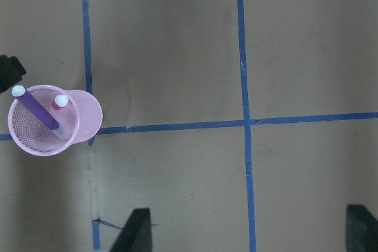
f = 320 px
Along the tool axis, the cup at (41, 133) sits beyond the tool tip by 28 cm.
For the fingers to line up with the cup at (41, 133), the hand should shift 26 cm to the left.
